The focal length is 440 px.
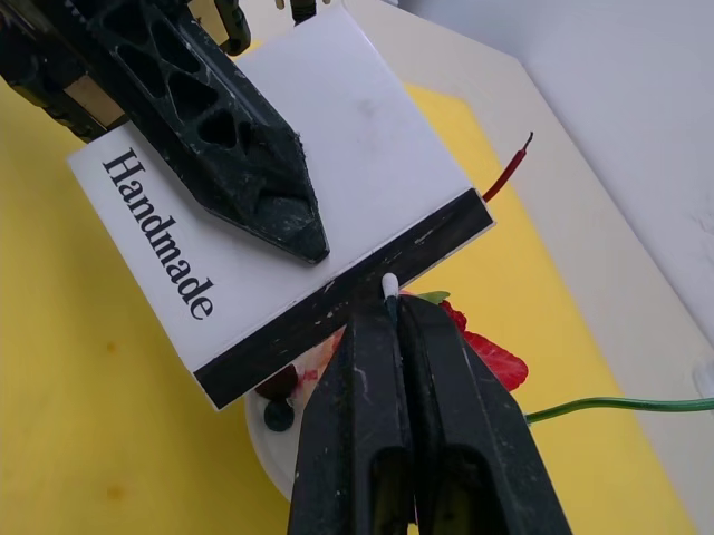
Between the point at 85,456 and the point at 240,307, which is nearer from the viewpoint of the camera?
the point at 240,307

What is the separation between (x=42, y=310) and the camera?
182mm

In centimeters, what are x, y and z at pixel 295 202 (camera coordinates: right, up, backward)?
(-1.6, 1.6, -10.8)

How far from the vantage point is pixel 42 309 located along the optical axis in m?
0.183

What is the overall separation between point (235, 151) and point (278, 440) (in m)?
0.134

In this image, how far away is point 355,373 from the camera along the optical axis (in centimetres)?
6.9

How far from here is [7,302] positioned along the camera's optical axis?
0.177m

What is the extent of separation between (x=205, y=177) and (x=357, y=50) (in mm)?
56

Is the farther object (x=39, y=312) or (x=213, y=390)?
(x=39, y=312)

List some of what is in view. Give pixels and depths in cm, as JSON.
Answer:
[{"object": "black strip", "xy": [334, 305], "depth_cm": 11.0}, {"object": "match", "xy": [388, 285], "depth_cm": 11.1}]

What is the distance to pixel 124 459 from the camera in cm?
16.9

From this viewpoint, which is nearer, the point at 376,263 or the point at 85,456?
the point at 376,263

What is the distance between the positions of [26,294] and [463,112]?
0.496 metres

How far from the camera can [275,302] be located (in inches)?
4.25

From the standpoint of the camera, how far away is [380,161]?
0.374 feet

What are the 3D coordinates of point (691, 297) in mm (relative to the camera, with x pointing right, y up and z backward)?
(446, -43, -574)

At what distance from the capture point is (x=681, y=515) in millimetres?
332

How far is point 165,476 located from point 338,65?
16.7cm
